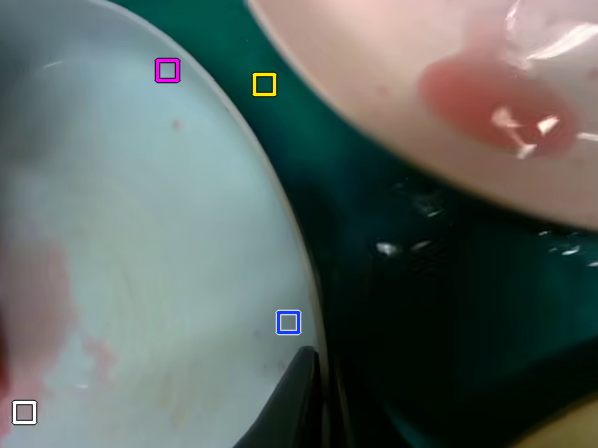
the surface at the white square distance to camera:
14.9 cm
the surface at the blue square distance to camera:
10.7 cm
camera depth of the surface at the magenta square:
11.9 cm
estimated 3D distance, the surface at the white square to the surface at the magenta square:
13.0 cm
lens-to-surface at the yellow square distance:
10.7 cm
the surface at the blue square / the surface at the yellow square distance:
6.3 cm
